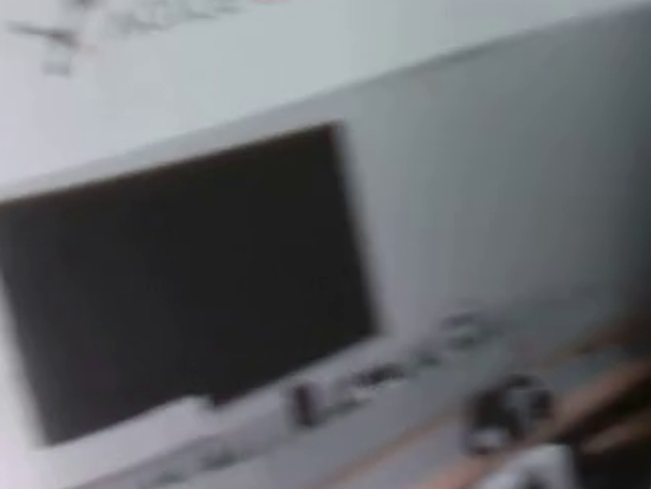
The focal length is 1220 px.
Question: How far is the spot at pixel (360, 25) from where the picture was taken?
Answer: 27 centimetres

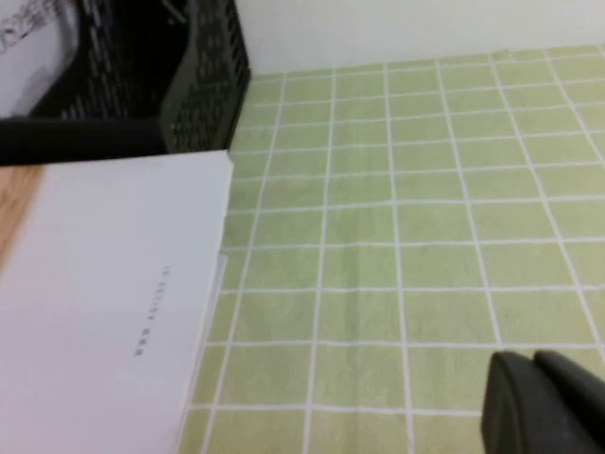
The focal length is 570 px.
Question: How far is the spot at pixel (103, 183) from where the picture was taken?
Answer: 31 centimetres

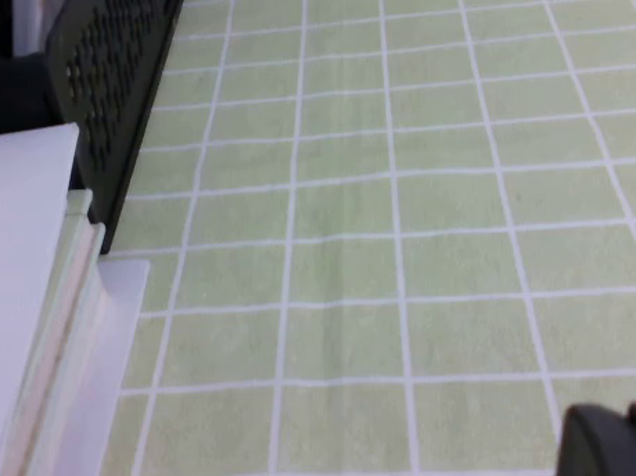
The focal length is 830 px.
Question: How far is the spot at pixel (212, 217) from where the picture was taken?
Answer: 39 centimetres

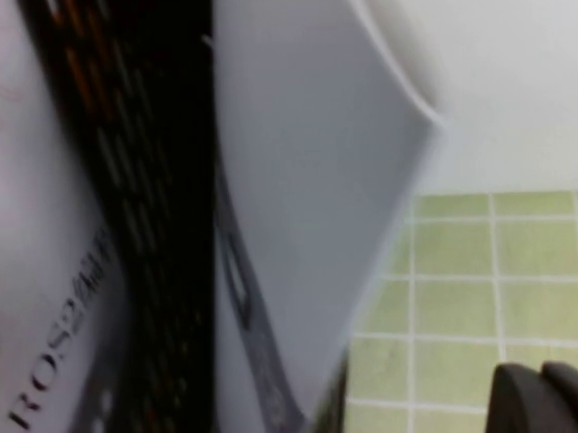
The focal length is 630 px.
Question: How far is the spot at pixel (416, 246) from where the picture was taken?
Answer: 41 centimetres

